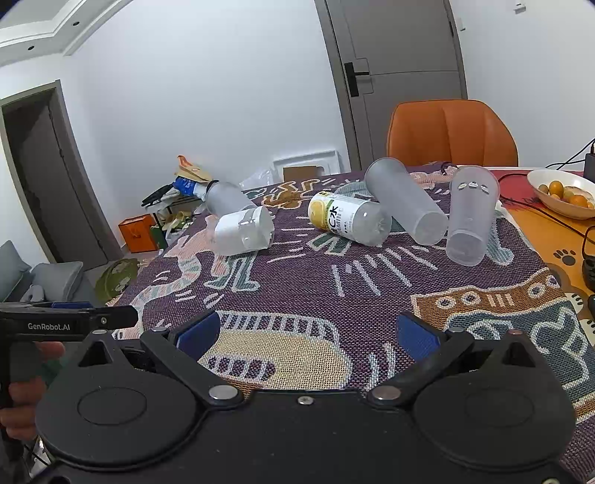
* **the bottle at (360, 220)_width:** 57 mm
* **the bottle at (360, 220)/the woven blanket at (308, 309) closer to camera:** The woven blanket
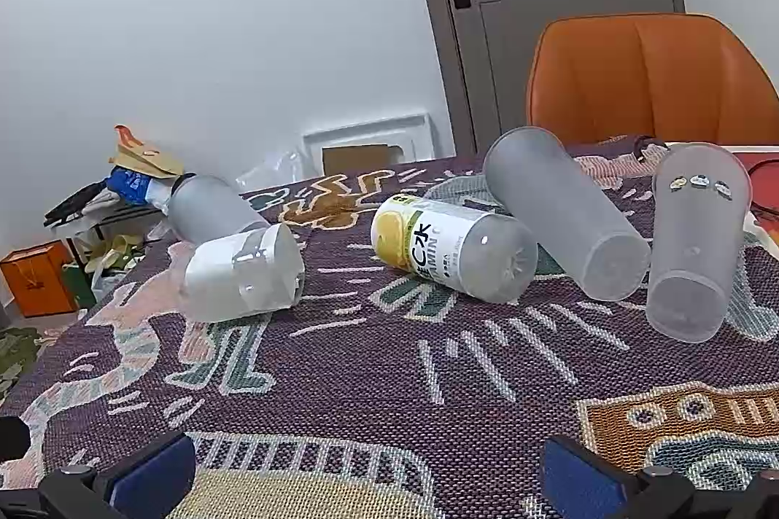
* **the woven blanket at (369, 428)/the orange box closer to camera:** The woven blanket
